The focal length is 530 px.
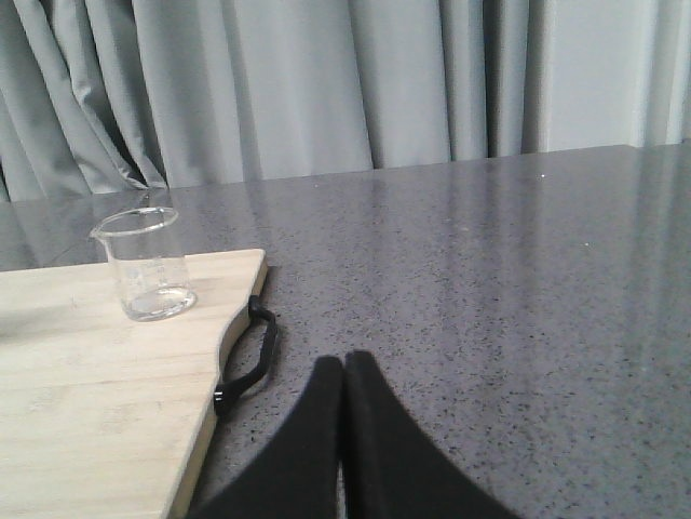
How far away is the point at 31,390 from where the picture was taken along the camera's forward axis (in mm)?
276

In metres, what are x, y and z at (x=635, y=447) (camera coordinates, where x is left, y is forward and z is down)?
(-0.121, 0.226, 0.084)

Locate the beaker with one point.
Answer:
(144, 265)

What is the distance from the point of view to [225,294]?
0.37m

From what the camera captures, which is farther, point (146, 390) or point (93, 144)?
point (93, 144)

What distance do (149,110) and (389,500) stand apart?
75.0 centimetres

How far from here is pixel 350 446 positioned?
0.10 meters

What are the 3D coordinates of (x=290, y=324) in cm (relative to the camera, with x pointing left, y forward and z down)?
(3.9, 35.2, 5.1)

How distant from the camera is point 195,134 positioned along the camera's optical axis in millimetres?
745

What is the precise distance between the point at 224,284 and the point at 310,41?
426 millimetres

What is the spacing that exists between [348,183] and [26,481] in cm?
52.9

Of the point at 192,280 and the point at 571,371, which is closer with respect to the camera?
the point at 571,371

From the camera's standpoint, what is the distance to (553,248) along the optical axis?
432 mm

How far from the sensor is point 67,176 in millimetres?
757

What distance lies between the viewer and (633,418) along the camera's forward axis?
0.794ft

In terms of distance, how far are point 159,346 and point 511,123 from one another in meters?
0.59

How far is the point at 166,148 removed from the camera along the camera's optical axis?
2.416 ft

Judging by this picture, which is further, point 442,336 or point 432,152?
point 432,152
